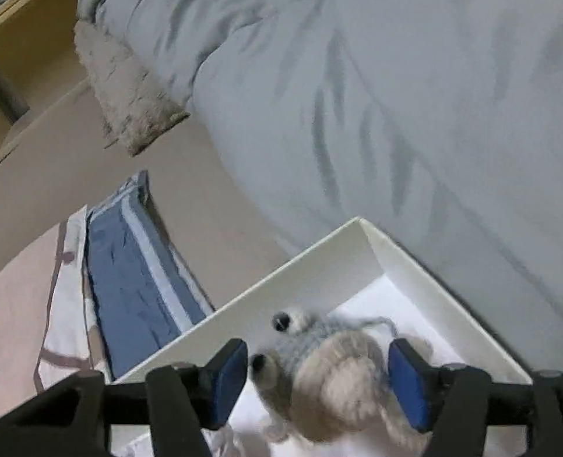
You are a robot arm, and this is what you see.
Need to know the nearer one: the spot at pixel (x=19, y=274) or the spot at pixel (x=238, y=237).
(A) the spot at pixel (x=238, y=237)
(B) the spot at pixel (x=19, y=274)
-> (A) the spot at pixel (x=238, y=237)
Based on this photo, what's the distance between the spot at pixel (x=405, y=109) and the spot at pixel (x=238, y=237)?
(A) 10.8 centimetres
(B) 41.2 centimetres
(C) 80.4 centimetres
(D) 21.1 centimetres
-> (D) 21.1 centimetres
Checking: how far is the spot at pixel (x=265, y=270) from my camera right now?
(A) 22.9 centimetres
(B) 10.4 centimetres
(C) 34.1 centimetres
(D) 15.4 centimetres
-> (C) 34.1 centimetres
camera to the spot at pixel (x=405, y=109) distance pls
(A) 20.9 centimetres
(B) 114.8 centimetres
(C) 65.0 centimetres
(D) 36.8 centimetres
-> (A) 20.9 centimetres
Depth order question: does the spot at pixel (x=247, y=158) come after the spot at pixel (x=192, y=222) going away from the camera?
(A) No
(B) Yes
-> (A) No
